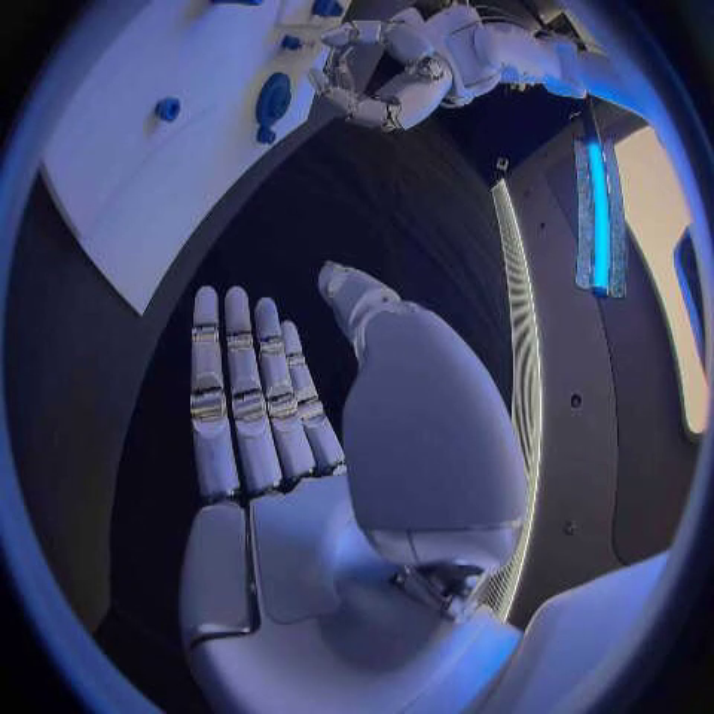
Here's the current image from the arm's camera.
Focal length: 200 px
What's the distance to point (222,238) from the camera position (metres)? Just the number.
0.251
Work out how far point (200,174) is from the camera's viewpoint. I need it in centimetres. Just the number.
13.7
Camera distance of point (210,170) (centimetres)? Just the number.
14.9
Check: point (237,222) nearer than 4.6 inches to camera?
nope
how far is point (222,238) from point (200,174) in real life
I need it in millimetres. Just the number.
123
